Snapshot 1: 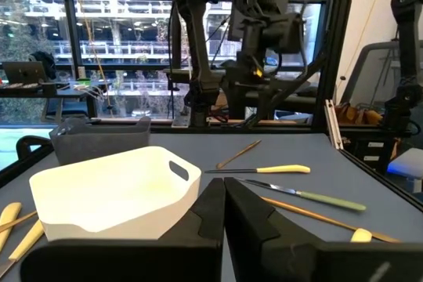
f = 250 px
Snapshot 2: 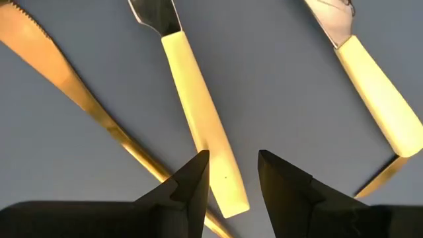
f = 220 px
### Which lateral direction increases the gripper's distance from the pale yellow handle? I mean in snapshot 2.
Left

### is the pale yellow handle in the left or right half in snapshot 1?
Left

